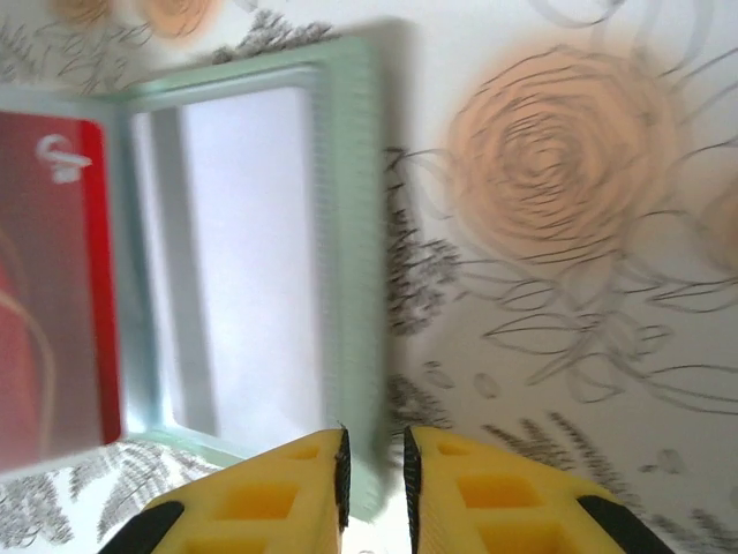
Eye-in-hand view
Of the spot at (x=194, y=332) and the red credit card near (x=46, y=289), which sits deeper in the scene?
The spot at (x=194, y=332).
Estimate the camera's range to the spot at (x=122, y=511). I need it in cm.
15.4 cm.
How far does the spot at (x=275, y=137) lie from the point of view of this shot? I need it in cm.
10.5 cm.
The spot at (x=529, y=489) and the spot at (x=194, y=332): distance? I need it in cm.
9.4 cm.
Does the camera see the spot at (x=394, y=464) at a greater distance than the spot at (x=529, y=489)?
Yes.
